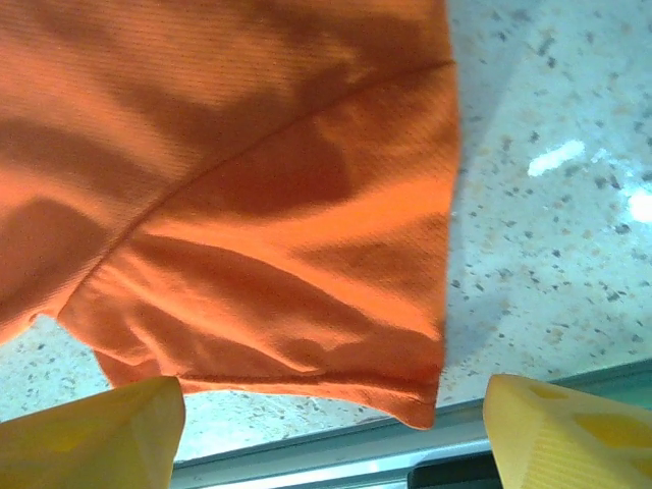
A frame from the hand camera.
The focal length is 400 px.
depth from camera for point x=128, y=37
Answer in cm. Reply in plain English.
Relative to the camera, point x=128, y=37 sits at a depth of 11.5 cm.
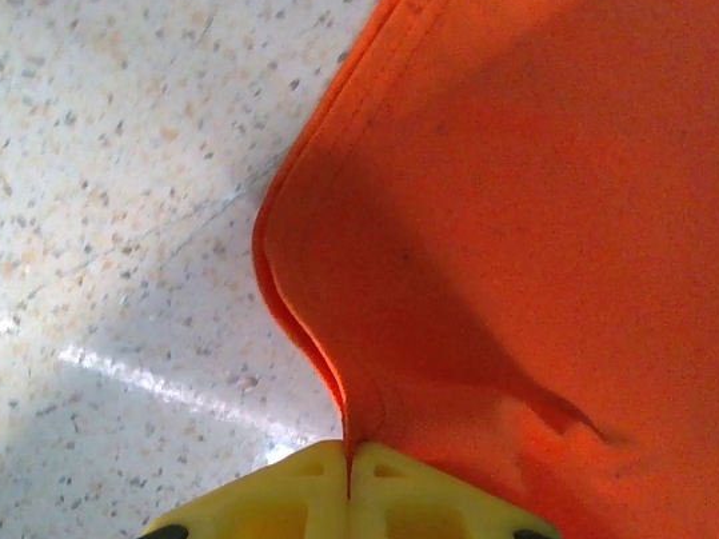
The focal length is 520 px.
depth from camera for point x=602, y=10
Answer in cm. Reply in plain English.
Relative to the camera, point x=602, y=10 sits at a depth of 19.7 cm.
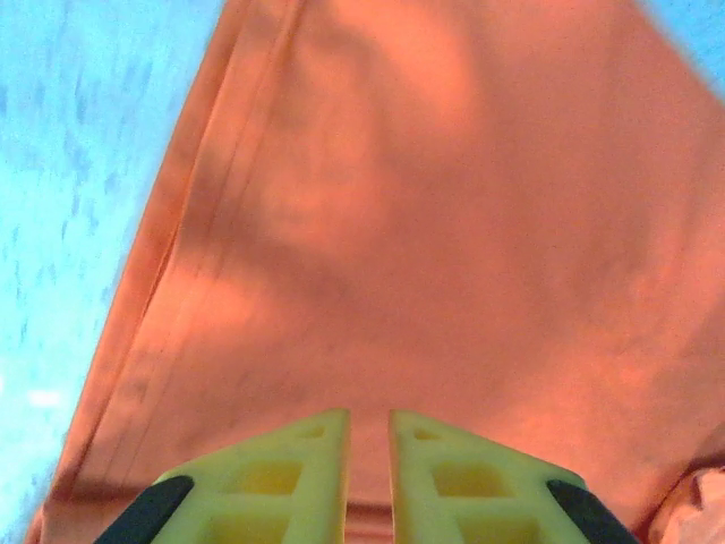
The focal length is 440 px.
depth from camera for point x=102, y=410
Answer in cm. Reply in plain English.
Relative to the camera, point x=102, y=410 sits at a depth of 14.2 cm.
